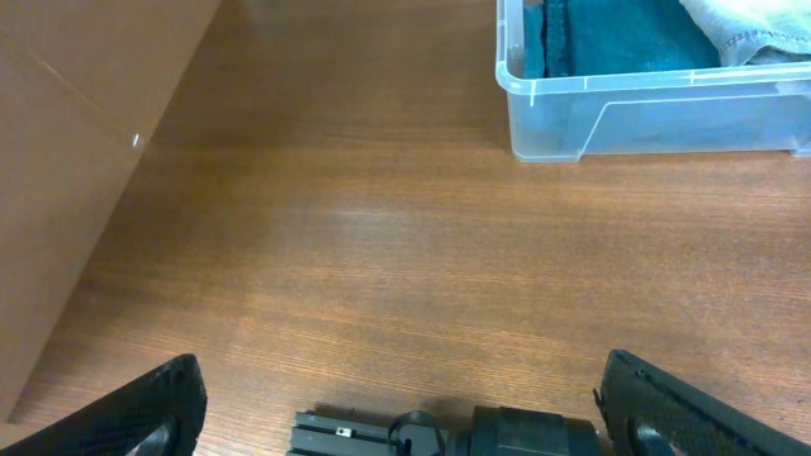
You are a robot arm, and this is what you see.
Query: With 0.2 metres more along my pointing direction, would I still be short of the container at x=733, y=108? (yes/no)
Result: Yes
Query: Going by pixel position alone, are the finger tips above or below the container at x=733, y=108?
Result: Below
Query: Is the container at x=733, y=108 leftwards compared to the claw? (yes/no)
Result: No
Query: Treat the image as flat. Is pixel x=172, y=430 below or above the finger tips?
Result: Below
